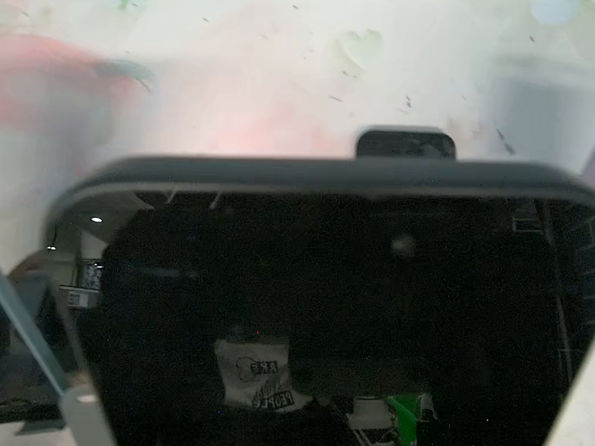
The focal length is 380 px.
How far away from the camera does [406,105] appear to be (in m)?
0.289

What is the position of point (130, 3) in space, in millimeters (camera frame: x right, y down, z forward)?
(-136, -170, 323)

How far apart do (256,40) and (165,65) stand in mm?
75

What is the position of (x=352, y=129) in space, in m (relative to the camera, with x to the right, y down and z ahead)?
(0.043, -0.066, 0.288)

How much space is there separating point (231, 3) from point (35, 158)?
189 mm

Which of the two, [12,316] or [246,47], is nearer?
[12,316]

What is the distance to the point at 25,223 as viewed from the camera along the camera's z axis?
11.33 inches

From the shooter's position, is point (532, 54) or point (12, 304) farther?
point (532, 54)

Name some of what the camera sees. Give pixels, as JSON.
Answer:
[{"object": "phone", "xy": [331, 331]}]

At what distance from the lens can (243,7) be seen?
316 mm

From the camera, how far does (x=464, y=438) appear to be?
0.202 ft

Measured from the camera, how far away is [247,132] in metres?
0.292

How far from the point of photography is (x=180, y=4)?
0.320m

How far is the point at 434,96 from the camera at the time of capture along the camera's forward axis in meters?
0.290

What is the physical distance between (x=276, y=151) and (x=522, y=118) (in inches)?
7.35

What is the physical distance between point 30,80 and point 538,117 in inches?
15.54

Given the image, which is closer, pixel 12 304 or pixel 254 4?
pixel 12 304

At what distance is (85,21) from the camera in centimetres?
32.2
